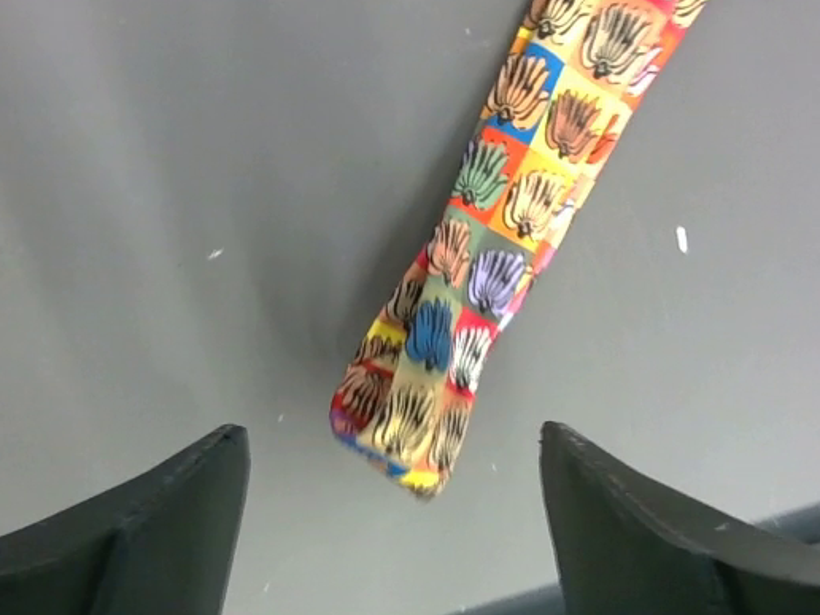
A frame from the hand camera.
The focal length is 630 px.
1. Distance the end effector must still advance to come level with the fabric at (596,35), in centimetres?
~8.6 cm
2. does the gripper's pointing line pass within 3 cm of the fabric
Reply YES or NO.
NO
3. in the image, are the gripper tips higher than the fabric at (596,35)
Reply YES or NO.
NO
